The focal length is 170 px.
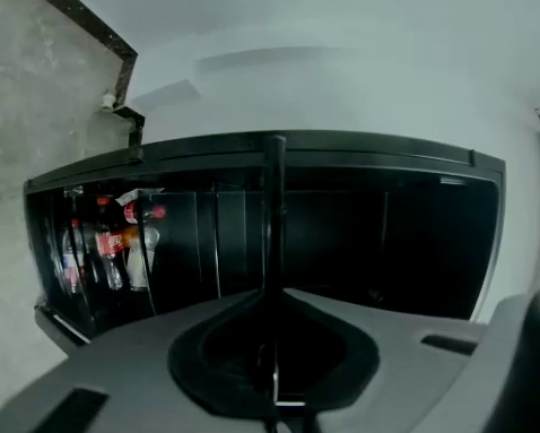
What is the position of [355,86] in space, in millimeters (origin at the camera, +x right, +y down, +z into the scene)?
(291, -439, 455)

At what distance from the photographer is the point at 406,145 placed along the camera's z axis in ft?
0.43

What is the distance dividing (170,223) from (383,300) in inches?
23.72

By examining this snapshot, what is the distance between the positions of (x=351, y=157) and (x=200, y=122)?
577mm

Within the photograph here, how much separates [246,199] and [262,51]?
555 millimetres

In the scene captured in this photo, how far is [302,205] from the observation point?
1.464 feet

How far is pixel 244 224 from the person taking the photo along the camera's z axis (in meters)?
0.46

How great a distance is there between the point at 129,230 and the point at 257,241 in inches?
13.07

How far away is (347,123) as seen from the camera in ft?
1.57

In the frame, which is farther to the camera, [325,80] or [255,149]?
[325,80]

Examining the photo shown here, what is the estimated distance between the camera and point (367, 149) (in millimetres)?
135

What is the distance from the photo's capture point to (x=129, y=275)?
14.69 inches

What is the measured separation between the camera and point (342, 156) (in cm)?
13.9

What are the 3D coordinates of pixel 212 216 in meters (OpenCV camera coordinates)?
(-0.159, 0.001, 0.461)

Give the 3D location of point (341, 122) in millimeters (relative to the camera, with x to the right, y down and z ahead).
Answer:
(231, -300, 480)

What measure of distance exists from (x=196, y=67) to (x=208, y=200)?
0.53 m

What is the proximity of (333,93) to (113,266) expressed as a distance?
2.653 feet

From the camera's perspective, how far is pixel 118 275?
1.097ft

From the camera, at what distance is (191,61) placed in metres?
0.46

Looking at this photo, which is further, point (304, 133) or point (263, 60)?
point (263, 60)

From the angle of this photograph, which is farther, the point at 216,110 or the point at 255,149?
the point at 216,110
